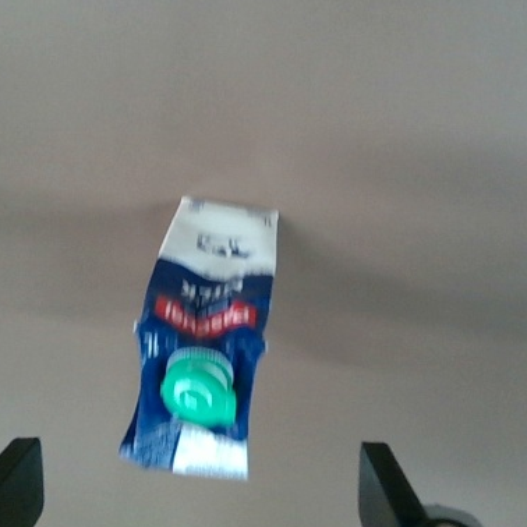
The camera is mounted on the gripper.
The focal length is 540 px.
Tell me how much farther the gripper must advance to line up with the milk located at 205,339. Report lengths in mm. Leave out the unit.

89

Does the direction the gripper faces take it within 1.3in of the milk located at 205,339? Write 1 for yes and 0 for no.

1

